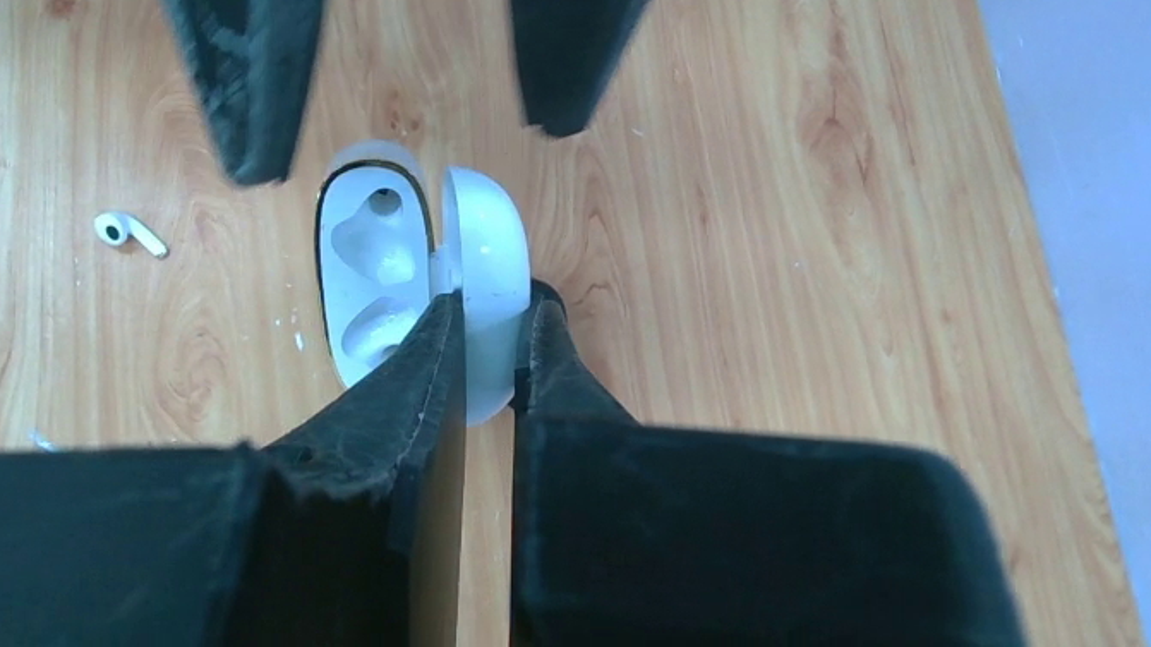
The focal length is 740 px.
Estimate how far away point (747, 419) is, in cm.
41.1
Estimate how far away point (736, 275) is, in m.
0.428
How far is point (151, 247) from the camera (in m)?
0.336
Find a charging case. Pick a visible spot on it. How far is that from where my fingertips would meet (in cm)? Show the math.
Where the fingertips would meet: pixel (484, 320), depth ≈ 14.9 cm
Charging case: pixel (386, 268), depth ≈ 14.4 cm
Forward = object depth - fingertip depth = 14.4 - 14.9 = -0.5 cm
Right of the fingertips ≈ -1.9 cm
Down from the fingertips ≈ -1.1 cm
Total distance = sqrt(forward^2 + right^2 + down^2) = sqrt((-0.5)^2 + (-1.9)^2 + (-1.1)^2) = 2.3 cm
